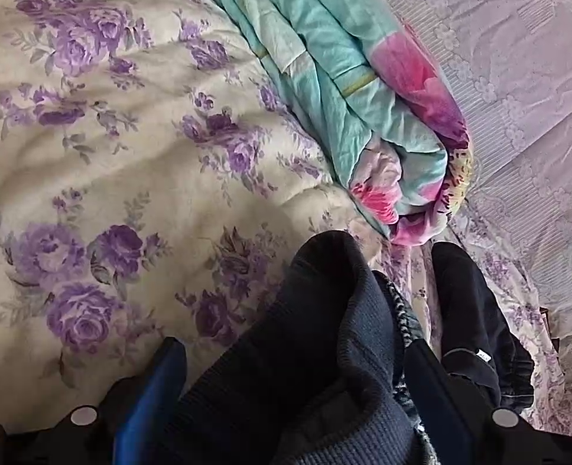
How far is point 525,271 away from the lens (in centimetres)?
63.1

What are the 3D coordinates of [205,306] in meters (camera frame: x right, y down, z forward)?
(-0.028, 0.026, 0.124)

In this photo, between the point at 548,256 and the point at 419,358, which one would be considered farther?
the point at 548,256

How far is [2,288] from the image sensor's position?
0.069 meters

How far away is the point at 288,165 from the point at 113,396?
16.2cm

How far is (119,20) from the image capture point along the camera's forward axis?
5.42 inches

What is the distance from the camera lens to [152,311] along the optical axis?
10.5 cm

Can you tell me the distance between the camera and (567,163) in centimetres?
54.8

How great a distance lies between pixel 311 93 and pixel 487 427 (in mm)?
240

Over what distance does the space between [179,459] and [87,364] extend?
1.45 inches

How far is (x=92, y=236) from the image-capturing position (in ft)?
0.320

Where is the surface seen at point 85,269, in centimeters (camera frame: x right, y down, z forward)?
(-5.7, 1.0, 9.2)

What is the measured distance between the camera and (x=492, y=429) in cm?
6.3

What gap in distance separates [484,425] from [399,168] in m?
0.224

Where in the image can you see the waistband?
[296,456]

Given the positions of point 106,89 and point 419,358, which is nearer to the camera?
point 419,358

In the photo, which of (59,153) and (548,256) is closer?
(59,153)

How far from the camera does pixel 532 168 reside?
583mm
